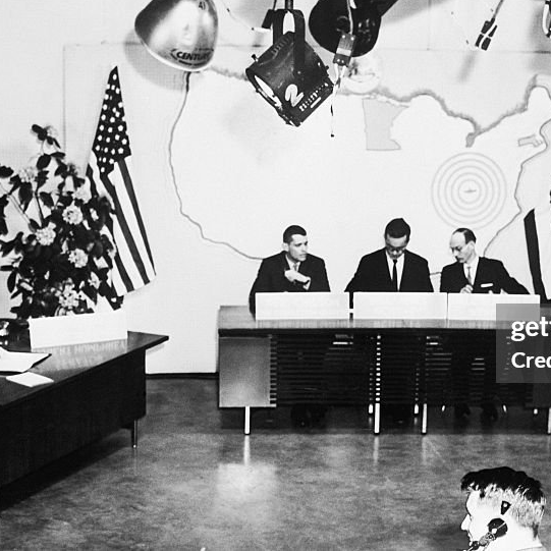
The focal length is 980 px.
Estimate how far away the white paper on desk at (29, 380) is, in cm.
533.6
